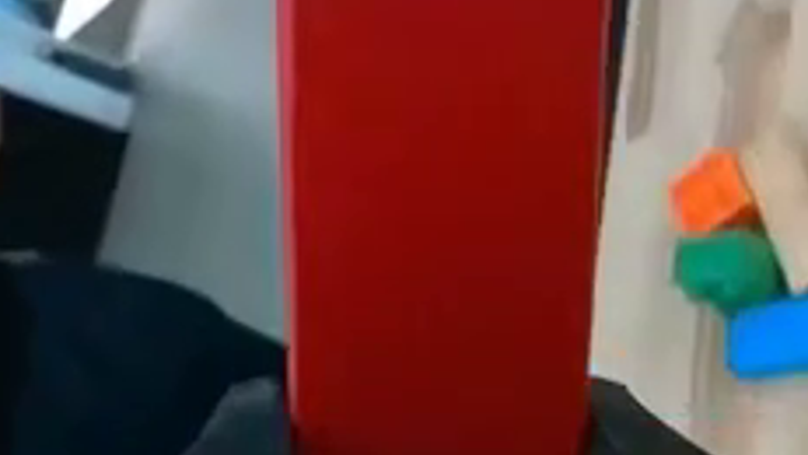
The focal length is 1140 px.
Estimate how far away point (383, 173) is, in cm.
8.8
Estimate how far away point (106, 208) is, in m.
3.414
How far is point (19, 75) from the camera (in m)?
3.329
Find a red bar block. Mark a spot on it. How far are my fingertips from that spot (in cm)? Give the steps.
Where the fingertips would meet: at (449, 446), depth ≈ 10.9 cm
Red bar block: at (442, 33), depth ≈ 8.5 cm
Ahead = object depth - fingertip depth = 8.5 - 10.9 = -2.4 cm
Right of the fingertips ≈ -0.3 cm
Down from the fingertips ≈ -3.5 cm
Distance = √(ahead² + right² + down²) = √((-2.4)² + (-0.3)² + (-3.5)²) = 4.3 cm
